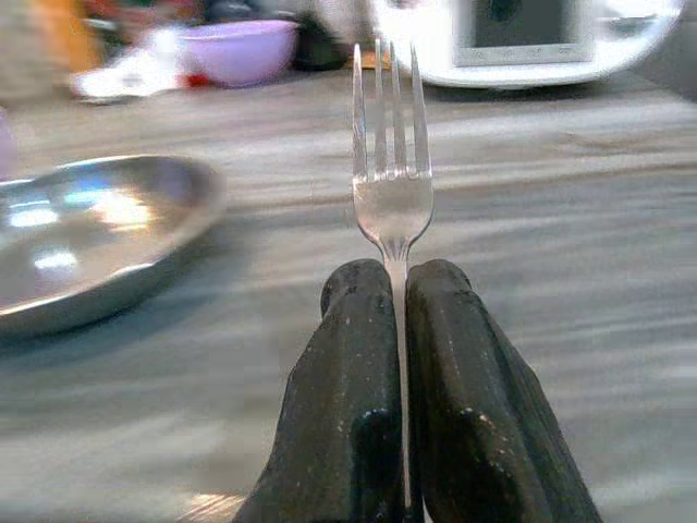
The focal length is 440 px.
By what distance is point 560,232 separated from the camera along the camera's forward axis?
233 mm

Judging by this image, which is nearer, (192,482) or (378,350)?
(378,350)

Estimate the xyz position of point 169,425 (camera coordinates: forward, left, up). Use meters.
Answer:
(0.151, 0.060, -0.058)

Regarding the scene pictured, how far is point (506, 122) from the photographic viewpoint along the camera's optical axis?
384 millimetres

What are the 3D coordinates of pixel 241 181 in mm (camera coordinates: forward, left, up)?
(316, 75, 52)

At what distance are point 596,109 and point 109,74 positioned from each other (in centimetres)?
58.9

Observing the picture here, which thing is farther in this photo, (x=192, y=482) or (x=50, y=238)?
(x=50, y=238)

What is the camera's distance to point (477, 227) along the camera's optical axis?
0.800 feet

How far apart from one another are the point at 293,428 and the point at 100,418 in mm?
129

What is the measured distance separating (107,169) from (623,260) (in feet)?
0.957

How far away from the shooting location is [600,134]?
0.345 metres

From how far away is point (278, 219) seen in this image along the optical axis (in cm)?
26.6

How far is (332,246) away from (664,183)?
20.9cm

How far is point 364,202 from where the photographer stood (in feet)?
0.421

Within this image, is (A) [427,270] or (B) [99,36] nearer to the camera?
(A) [427,270]

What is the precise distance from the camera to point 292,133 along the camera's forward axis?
1.317 feet

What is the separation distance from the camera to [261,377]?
0.544 feet

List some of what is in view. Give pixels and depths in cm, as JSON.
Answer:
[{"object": "metal fork", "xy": [391, 175], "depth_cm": 13.1}]
